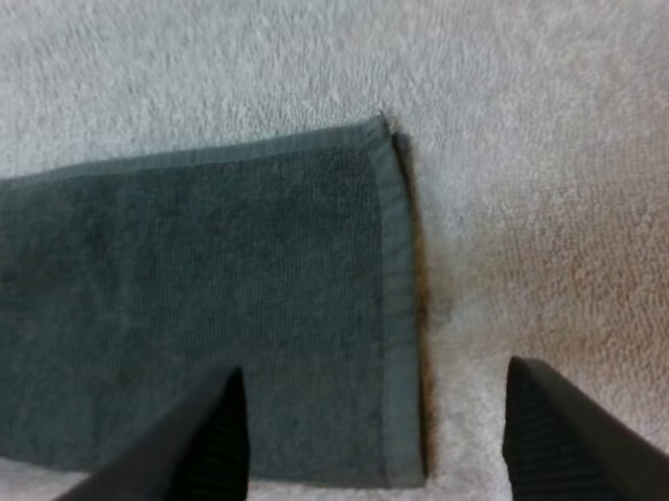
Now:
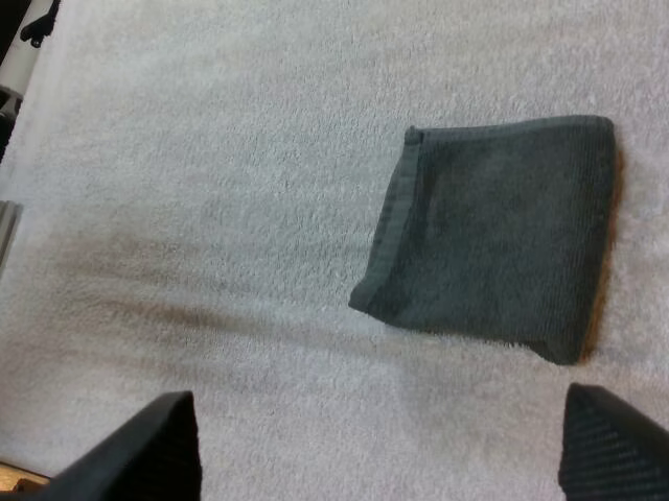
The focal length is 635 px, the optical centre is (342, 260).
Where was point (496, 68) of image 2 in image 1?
[194, 76]
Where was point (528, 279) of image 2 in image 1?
[303, 391]
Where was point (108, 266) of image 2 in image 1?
out of view
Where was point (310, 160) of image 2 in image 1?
out of view
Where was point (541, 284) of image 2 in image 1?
[322, 398]
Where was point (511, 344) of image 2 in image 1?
[300, 486]
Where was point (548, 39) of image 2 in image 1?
[256, 23]
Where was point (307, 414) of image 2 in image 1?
out of view
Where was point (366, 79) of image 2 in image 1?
[14, 106]
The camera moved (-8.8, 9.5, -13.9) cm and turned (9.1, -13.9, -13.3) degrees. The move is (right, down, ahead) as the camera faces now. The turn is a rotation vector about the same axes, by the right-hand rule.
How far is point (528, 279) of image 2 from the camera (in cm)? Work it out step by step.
Same point in image 1: (303, 391)
Lens distortion: small
With the camera's turn undone = (303, 391) rotated by (-9.1, 13.9, 13.3) degrees = (416, 507)
Disparity in y = 507 - 279 = 228 px
Pixels from centre = 507 - 260 = 247 px
Depth = (focal length * move down - pixels from centre * move ahead) / disparity = (635 * 9.5 - 247 * (-13.9)) / 228 = (6032.5 - (-3433.3)) / 228 = 9465.8 / 228 = 41.5 cm
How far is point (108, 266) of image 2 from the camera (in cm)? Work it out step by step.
Same point in image 1: out of view, so can't triangulate
Estimated depth ~ 61.2 cm
